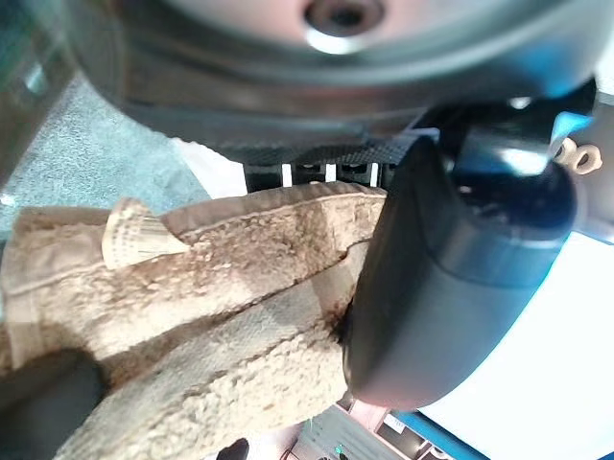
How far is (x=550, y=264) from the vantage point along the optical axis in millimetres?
60

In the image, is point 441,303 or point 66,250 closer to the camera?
point 441,303

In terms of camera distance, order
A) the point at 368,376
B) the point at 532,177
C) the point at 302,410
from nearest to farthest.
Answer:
the point at 532,177 < the point at 368,376 < the point at 302,410

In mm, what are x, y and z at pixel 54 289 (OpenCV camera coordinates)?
(-78, 14, 86)

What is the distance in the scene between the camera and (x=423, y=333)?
0.069 meters

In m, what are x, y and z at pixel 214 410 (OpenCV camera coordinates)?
(-0.033, 0.053, 0.092)

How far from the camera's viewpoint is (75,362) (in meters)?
0.081

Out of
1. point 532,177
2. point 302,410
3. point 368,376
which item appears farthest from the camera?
point 302,410

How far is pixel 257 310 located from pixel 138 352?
38mm

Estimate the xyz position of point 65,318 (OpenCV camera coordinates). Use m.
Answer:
(-0.075, 0.023, 0.087)

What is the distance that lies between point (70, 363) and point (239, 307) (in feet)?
0.153

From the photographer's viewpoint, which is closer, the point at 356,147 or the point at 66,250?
the point at 356,147

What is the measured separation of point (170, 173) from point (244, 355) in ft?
2.506

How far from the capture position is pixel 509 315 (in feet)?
0.218

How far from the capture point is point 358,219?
0.343 feet

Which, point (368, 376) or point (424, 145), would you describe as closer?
point (424, 145)

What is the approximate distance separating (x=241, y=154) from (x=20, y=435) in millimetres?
84

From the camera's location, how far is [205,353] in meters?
0.094

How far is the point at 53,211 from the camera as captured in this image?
10.1 centimetres

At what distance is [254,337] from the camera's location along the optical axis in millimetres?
97

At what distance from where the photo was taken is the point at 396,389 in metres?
0.085

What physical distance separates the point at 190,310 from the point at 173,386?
23mm
